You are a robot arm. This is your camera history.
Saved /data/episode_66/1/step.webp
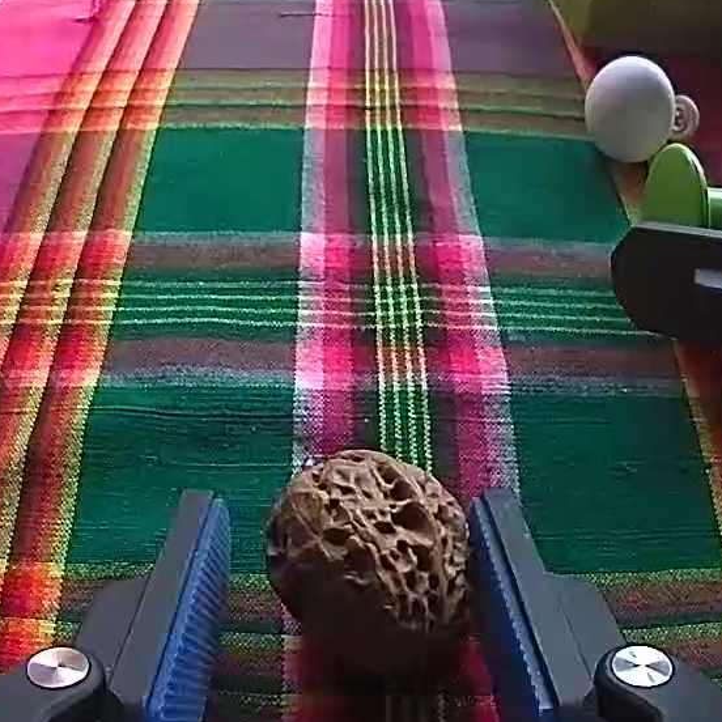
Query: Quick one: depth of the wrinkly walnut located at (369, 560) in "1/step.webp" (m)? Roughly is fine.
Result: Approximately 0.10 m
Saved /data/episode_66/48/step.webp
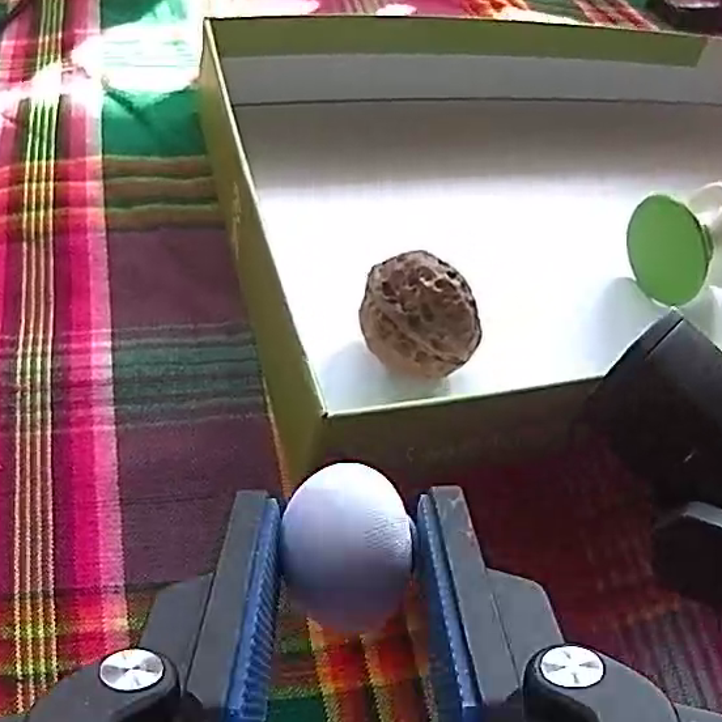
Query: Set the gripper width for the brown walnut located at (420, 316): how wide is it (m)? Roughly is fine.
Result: Approximately 0.03 m
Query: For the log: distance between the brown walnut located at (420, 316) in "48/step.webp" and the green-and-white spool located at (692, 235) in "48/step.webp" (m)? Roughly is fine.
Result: Approximately 0.09 m
